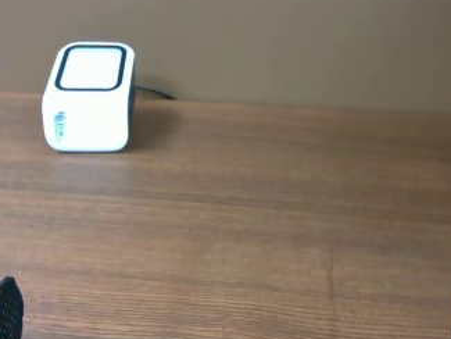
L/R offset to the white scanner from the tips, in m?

It's 0.165 m left.

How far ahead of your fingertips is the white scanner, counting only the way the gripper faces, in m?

Around 0.383 m to go.

